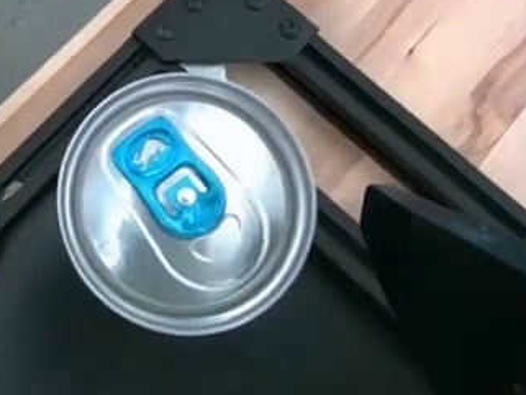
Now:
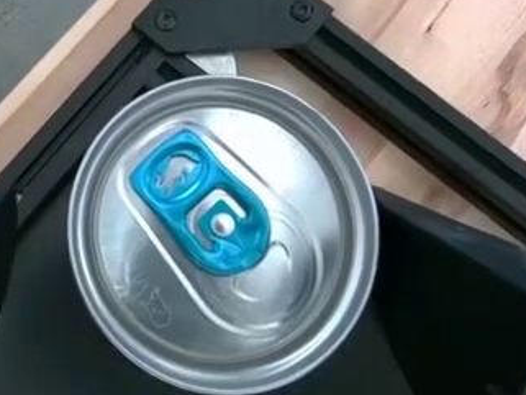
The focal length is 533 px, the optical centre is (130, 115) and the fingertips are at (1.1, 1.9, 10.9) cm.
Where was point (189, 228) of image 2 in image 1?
[158, 198]
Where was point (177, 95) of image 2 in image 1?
[154, 88]
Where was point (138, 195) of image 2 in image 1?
[118, 169]
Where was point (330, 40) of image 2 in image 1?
[315, 57]
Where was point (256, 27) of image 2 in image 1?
[246, 41]
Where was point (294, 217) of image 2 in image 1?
[247, 194]
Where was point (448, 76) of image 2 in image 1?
[425, 97]
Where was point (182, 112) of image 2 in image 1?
[159, 103]
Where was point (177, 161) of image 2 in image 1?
[152, 143]
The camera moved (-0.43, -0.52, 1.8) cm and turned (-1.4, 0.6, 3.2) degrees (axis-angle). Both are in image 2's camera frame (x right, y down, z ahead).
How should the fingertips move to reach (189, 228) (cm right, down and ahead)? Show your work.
Match in image 1: (158, 198)
Lens distortion: small
Without the rotation = (158, 198) rotated by (1.4, -0.6, -3.2) degrees = (157, 183)
Shift in y = 183 - 228 = -45 px
Pixels from centre = 183 - 115 = 68 px
Depth = (focal length * move down - pixels from centre * move ahead) / shift = (533 * (-0.52) - 68 * 1.8) / (-45) = (-277.16 - 122.4) / (-45) = -399.56 / (-45) = 8.9 cm
Right of the camera = (x - centre x) * depth / focal length = (189 - 130) * 8.9 / 533 = 1.0 cm
Down from the camera = (y - centre y) * depth / focal length = (228 - 115) * 8.9 / 533 = 1.9 cm
From the fingertips = (right, down, depth) - fingertips = (1.0, 1.9, 8.9) - (1.1, 1.9, 10.9) = (-0.1, 0.0, -2.0) cm
Between the fingers? yes
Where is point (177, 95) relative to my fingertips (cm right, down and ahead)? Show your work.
Match in image 1: (154, 88)
Lens distortion: small
Without the rotation = (154, 88) rotated by (1.4, -0.6, -3.2) degrees = (147, 74)
Shift in x = 147 - 177 = -30 px
Pixels from centre = 147 - 130 = 17 px
Depth = (focal length * move right - pixels from centre * move ahead) / shift = (533 * (-0.43) - 17 * 1.8) / (-30) = (-229.19 - 30.6) / (-30) = -259.79 / (-30) = 8.7 cm
Right of the camera = (x - centre x) * depth / focal length = (177 - 130) * 8.7 / 533 = 0.8 cm
Down from the camera = (y - centre y) * depth / focal length = (95 - 115) * 8.7 / 533 = -0.3 cm
From the fingertips = (right, down, depth) - fingertips = (0.8, -0.3, 8.7) - (1.1, 1.9, 10.9) = (-0.3, -2.2, -2.2) cm
Between the fingers? no
